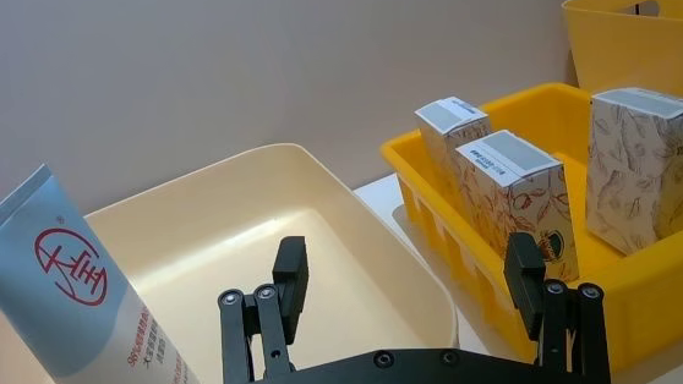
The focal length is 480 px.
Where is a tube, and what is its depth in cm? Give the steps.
Location: (74, 294)
Edges: (41, 366), (138, 298)
Span in pixels = √((138 − 41)² + (366 − 298)²) = 118 px
Actual span ≈ 5.0 cm
Depth = focal length × actual span / span in pixels = 480 × 5.0 / 118 = 20.3 cm
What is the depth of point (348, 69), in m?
0.47
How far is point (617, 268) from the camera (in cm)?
21.7
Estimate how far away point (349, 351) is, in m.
0.31
